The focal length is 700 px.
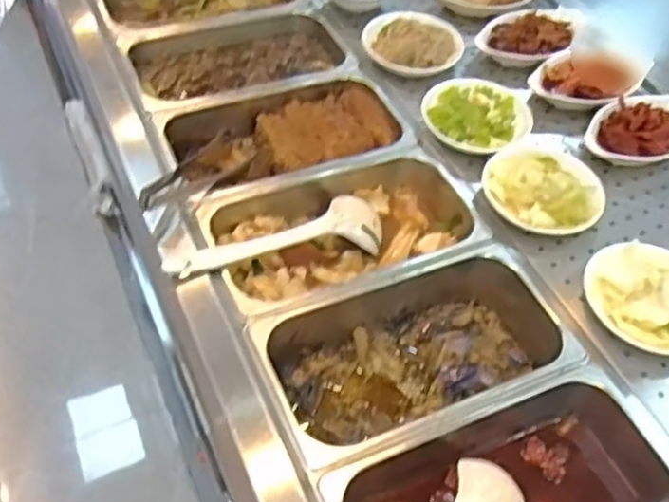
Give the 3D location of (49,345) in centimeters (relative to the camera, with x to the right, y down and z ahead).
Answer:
(-68.2, 22.8, 167.7)

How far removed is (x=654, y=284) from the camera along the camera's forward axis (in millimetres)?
751

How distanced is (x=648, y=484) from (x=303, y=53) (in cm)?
74.6

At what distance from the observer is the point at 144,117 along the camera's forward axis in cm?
92.1

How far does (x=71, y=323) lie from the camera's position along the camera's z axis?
66.15 inches

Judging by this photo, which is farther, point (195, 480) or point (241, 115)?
point (195, 480)

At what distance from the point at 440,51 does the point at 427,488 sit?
609mm

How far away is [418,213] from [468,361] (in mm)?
220

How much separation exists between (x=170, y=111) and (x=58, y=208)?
107.1 cm

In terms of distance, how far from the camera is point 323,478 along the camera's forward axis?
0.624 metres

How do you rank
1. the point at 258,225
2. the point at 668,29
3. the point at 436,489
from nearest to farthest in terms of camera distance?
1. the point at 436,489
2. the point at 258,225
3. the point at 668,29

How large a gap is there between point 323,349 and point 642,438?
13.21 inches

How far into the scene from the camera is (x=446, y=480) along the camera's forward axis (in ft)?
2.247

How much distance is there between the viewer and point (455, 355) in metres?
0.792

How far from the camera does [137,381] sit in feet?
5.346

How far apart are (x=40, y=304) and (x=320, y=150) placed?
1104 mm

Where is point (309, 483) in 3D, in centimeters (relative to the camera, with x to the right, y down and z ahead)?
(-2.2, 20.7, 62.3)

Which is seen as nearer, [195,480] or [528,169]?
[528,169]

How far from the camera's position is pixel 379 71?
1.008m

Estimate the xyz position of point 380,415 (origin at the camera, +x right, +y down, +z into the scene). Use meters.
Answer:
(0.050, 0.178, 0.757)

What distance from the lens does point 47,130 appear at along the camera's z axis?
2.065 m

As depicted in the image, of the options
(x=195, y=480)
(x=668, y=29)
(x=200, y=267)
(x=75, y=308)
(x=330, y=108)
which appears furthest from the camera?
(x=668, y=29)

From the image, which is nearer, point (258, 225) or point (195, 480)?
point (258, 225)
